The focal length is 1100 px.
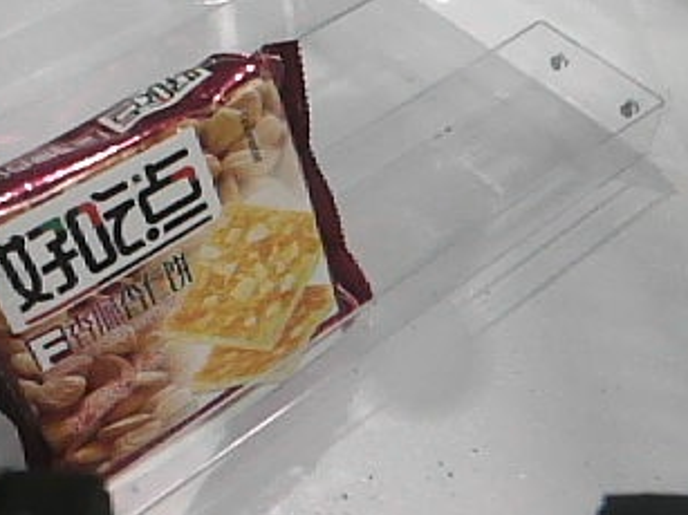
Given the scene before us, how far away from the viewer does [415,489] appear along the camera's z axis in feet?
1.334

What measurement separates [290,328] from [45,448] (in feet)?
0.328

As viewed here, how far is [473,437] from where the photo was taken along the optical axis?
420mm

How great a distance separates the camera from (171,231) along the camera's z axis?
1.190 feet

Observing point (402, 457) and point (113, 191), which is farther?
point (402, 457)

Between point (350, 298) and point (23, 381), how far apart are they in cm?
13.7

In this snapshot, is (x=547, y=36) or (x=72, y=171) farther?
(x=547, y=36)

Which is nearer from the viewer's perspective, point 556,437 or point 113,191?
point 113,191

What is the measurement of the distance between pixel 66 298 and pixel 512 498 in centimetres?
17.7

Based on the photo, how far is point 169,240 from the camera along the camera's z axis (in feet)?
1.195

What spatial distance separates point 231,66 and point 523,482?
0.607ft

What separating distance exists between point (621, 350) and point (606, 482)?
6.3 centimetres

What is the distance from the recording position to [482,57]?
564 mm

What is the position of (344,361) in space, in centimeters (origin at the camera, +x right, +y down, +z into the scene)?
(0.0, 4.2, 44.4)

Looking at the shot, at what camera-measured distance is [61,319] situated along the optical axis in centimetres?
34.8

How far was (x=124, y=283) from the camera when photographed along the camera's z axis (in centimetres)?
35.9

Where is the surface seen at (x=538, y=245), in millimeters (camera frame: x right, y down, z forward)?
(86, -5, 484)

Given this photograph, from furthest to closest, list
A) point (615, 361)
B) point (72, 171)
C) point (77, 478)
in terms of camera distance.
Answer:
point (615, 361) > point (72, 171) > point (77, 478)

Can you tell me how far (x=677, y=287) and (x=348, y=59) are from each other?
20.6 centimetres

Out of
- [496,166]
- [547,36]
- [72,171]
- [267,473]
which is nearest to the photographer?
[72,171]

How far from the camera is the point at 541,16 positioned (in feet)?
1.921

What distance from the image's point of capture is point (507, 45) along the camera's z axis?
0.570 meters

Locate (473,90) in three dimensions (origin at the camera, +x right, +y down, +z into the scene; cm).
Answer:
(6.5, -8.3, 55.0)
